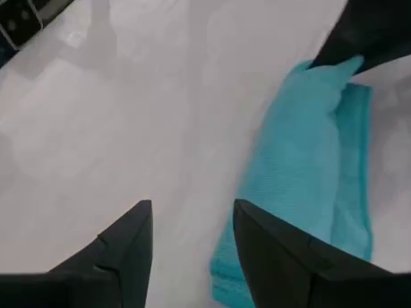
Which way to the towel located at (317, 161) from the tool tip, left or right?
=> Hmm, right.
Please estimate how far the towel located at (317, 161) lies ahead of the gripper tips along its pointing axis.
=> Around 7.0 centimetres to go.
